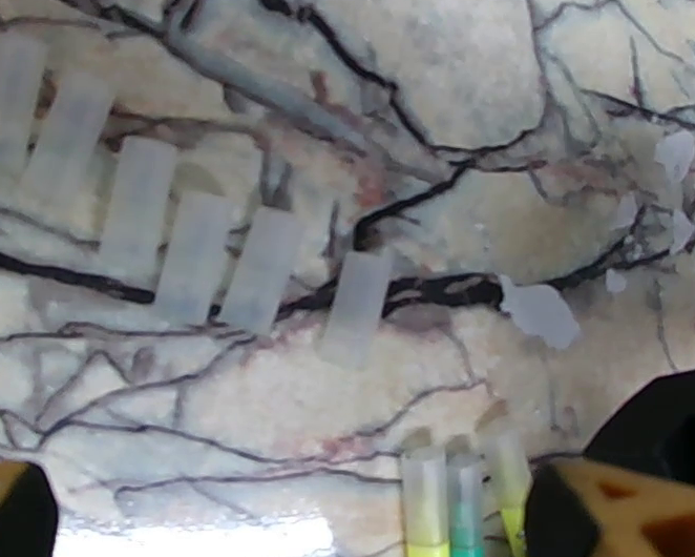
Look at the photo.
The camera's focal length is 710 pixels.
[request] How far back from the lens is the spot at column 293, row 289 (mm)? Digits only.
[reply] 215
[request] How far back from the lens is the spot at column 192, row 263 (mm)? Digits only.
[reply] 193
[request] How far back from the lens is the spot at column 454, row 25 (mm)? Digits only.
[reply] 236
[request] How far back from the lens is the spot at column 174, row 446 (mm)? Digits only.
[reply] 201
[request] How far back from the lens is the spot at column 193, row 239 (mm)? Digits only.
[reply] 193
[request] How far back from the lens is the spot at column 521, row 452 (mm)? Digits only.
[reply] 267
